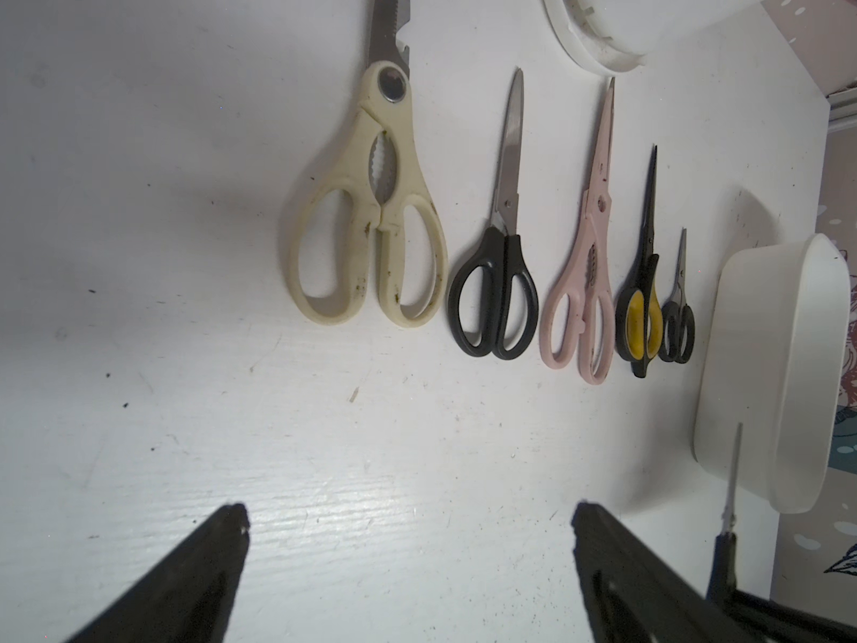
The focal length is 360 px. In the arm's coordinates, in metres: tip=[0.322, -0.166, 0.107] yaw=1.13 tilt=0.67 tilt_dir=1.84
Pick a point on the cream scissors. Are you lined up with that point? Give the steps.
Cream scissors: at (383, 105)
Where the gripper would land if lowered straight down: (312, 417)
Offset right in the image ≈ 0.032 m
Offset up in the image ≈ 0.140 m
Image right, in the arm's axes = (cos(yaw), sin(yaw)) = (cos(1.13), sin(1.13)) = (0.427, 0.904)
Image up, in the arm's axes = (-sin(yaw), cos(yaw)) = (-0.904, 0.427)
Move = offset right * image right + offset up * image up = 0.032 * (0.427, 0.904) + 0.140 * (-0.904, 0.427) = (-0.113, 0.089) m
Target = tip + move = (0.322, -0.166) + (-0.113, 0.089) = (0.209, -0.077) m
Distance to move = sqrt((-0.113)^2 + 0.089^2) = 0.144 m
Lined up (within 0.02 m)? 0.144 >= 0.02, so no
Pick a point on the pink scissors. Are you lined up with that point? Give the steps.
Pink scissors: at (584, 286)
Where the gripper would land if lowered straight down: (312, 417)
Offset right in the image ≈ 0.193 m
Offset up in the image ≈ 0.060 m
Image right, in the arm's axes = (cos(yaw), sin(yaw)) = (cos(1.13), sin(1.13)) = (0.427, 0.904)
Image up, in the arm's axes = (-sin(yaw), cos(yaw)) = (-0.904, 0.427)
Move = offset right * image right + offset up * image up = 0.193 * (0.427, 0.904) + 0.060 * (-0.904, 0.427) = (0.028, 0.200) m
Target = tip + move = (0.322, -0.166) + (0.028, 0.200) = (0.350, 0.034) m
Distance to move = sqrt(0.028^2 + 0.200^2) = 0.202 m
Lined up (within 0.02 m)? 0.202 >= 0.02, so no
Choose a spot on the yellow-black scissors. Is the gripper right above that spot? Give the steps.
Yellow-black scissors: at (637, 309)
Where the gripper would land if lowered straight down: (312, 417)
Offset right in the image ≈ 0.259 m
Offset up in the image ≈ 0.044 m
Image right, in the arm's axes = (cos(yaw), sin(yaw)) = (cos(1.13), sin(1.13)) = (0.427, 0.904)
Image up, in the arm's axes = (-sin(yaw), cos(yaw)) = (-0.904, 0.427)
Move = offset right * image right + offset up * image up = 0.259 * (0.427, 0.904) + 0.044 * (-0.904, 0.427) = (0.071, 0.253) m
Target = tip + move = (0.322, -0.166) + (0.071, 0.253) = (0.393, 0.087) m
Distance to move = sqrt(0.071^2 + 0.253^2) = 0.263 m
Lined up (within 0.02 m)? 0.263 >= 0.02, so no
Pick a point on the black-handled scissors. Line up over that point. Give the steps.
Black-handled scissors: at (680, 322)
Where the gripper would land if lowered straight down: (312, 417)
Offset right in the image ≈ 0.336 m
Offset up in the image ≈ 0.030 m
Image right, in the arm's axes = (cos(yaw), sin(yaw)) = (cos(1.13), sin(1.13)) = (0.427, 0.904)
Image up, in the arm's axes = (-sin(yaw), cos(yaw)) = (-0.904, 0.427)
Move = offset right * image right + offset up * image up = 0.336 * (0.427, 0.904) + 0.030 * (-0.904, 0.427) = (0.116, 0.317) m
Target = tip + move = (0.322, -0.166) + (0.116, 0.317) = (0.438, 0.151) m
Distance to move = sqrt(0.116^2 + 0.317^2) = 0.338 m
Lined up to begin with (within 0.02 m)? 0.338 >= 0.02, so no
